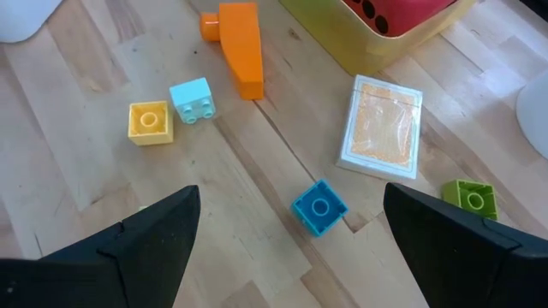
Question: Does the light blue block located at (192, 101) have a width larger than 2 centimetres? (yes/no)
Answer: Yes.

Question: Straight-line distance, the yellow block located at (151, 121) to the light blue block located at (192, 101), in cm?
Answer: 4.2

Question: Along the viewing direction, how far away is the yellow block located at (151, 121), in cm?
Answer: 23.9

